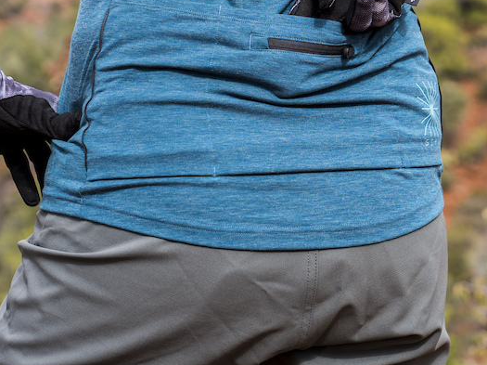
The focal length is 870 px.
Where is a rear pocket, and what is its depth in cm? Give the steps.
Pixel: (240, 96)
Endpoints: (92, 93), (411, 98)
Apparent span = √((411 - 92)² + (98 - 93)²) = 319 px
Physical span ≈ 28.9 cm
Distance = focal length × physical span / apparent span = 870 × 28.9 / 319 = 78.8 cm
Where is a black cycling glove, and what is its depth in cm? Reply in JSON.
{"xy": [11, 123], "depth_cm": 90.1}
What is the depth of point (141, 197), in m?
0.768
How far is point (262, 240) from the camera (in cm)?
76.1
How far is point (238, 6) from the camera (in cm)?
79.5
